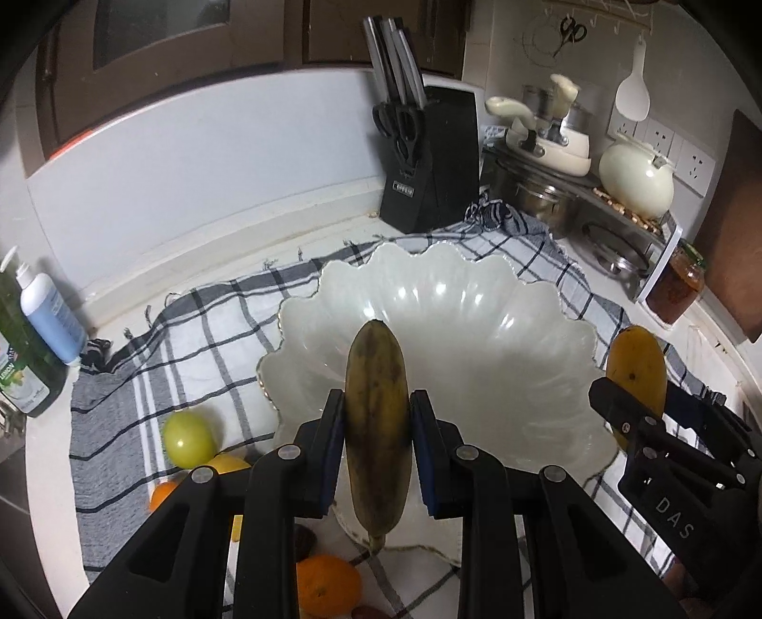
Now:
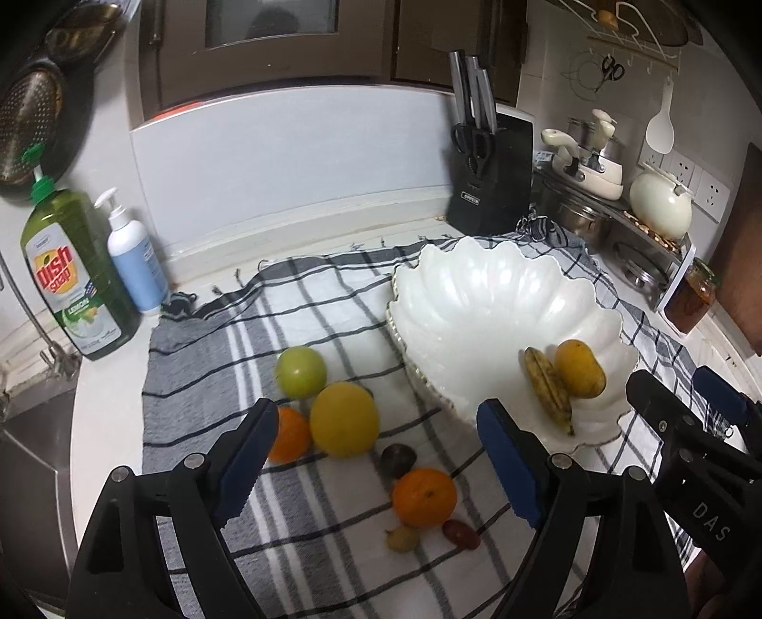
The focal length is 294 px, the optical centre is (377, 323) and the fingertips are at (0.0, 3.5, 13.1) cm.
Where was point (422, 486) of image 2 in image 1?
[313, 582]
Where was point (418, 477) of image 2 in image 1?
[309, 571]
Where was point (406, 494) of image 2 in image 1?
[302, 586]
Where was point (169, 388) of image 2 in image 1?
[90, 450]
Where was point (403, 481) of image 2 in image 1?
[300, 569]
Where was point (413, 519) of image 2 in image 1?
[310, 611]
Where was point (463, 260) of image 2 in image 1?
[384, 273]
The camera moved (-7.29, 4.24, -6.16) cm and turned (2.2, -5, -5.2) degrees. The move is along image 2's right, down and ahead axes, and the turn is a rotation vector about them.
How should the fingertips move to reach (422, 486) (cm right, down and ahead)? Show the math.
Match in image 1: (313, 582)
Lens distortion: too large to triangulate
Depth: about 17.8 cm
Right of the camera: about 3.1 cm
Down from the camera: about 11.2 cm
From the fingertips = (right, down, depth) - fingertips = (3.1, 11.2, 17.8) - (0.0, 3.5, 13.1) = (3.1, 7.7, 4.7) cm
Between the fingers? no
